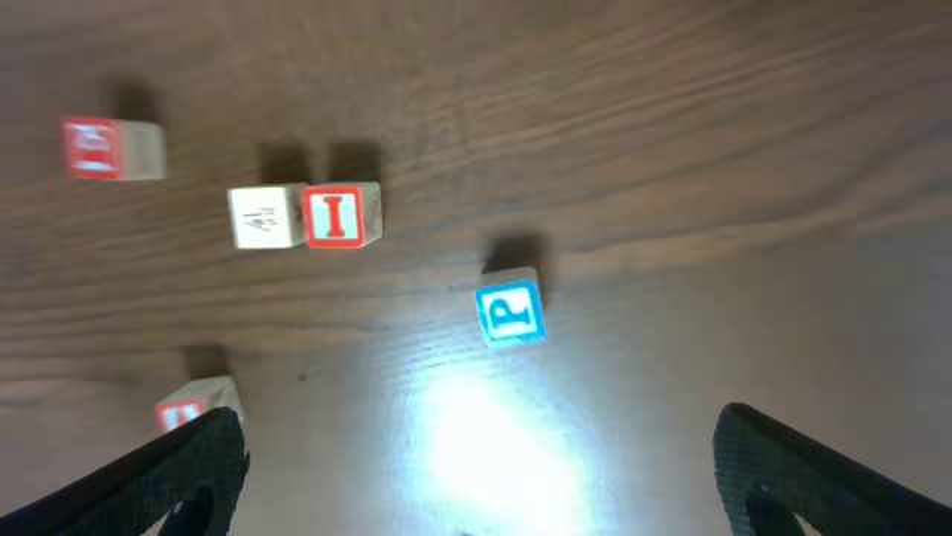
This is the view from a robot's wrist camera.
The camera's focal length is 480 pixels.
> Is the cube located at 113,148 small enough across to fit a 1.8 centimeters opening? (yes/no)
no
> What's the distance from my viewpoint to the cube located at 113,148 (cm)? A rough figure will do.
24 centimeters
